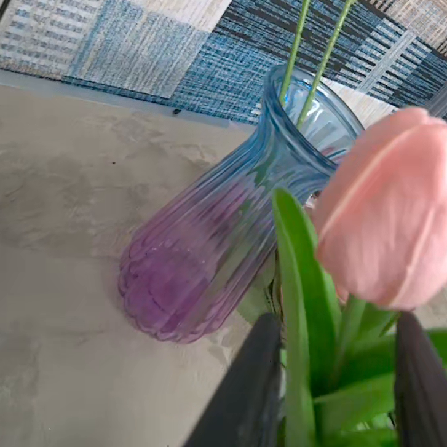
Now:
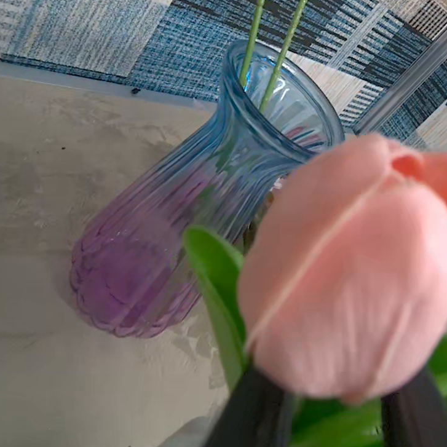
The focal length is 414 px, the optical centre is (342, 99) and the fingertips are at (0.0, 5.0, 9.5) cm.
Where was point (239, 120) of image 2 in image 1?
[278, 137]
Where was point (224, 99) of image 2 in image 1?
[264, 118]
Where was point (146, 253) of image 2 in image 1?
[186, 263]
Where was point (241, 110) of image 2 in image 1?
[281, 128]
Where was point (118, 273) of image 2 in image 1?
[160, 281]
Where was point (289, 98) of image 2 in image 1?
[323, 119]
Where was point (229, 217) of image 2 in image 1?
[263, 232]
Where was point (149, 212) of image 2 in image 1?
[190, 224]
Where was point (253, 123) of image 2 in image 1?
[291, 139]
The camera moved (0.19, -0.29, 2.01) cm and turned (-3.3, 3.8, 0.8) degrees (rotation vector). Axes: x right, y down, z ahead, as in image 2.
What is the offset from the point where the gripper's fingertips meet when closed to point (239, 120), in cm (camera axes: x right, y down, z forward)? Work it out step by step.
Match in image 1: (278, 137)
Lens distortion: small
Without the rotation = (278, 137) rotated by (3.3, -3.8, -0.8) degrees = (250, 114)
Shift in x = 250 − 239 = 11 px
Pixels from centre = 250 − 342 = -92 px
Depth = (focal length × move right − pixels from centre × move ahead) / shift = (414 × 0.19 − (-92) × 2.01) / 11 = (78.66 − (-184.92)) / 11 = 263.58 / 11 = 24.0 cm
Right of the camera = (x − centre x) × depth / focal length = (239 − 342) × 24.0 / 414 = -6.0 cm
Down from the camera = (y − centre y) × depth / focal length = (120 − 99) × 24.0 / 414 = 1.2 cm
From the fingertips = (right, down, depth) − fingertips = (-6.0, 1.2, 24.0) − (0.0, 5.0, 9.5) = (-6.0, -3.8, 14.5) cm
Between the fingers? no
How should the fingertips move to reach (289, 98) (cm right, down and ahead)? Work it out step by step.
Match in image 1: (323, 119)
Lens distortion: small
Without the rotation = (323, 119) rotated by (3.3, -3.8, -0.8) degrees = (296, 96)
Shift in x = 296 − 289 = 7 px, too small to triangulate
Depth by eye ≈ 30.9 cm
Right of the camera = (x − centre x) × depth / focal length = (289 − 342) × 30.9 / 414 = -4.0 cm
Down from the camera = (y − centre y) × depth / focal length = (98 − 99) × 30.9 / 414 = -0.1 cm
From the fingertips = (right, down, depth) − fingertips = (-4.0, -0.1, 30.9) − (0.0, 5.0, 9.5) = (-4.0, -5.1, 21.4) cm
Between the fingers? no
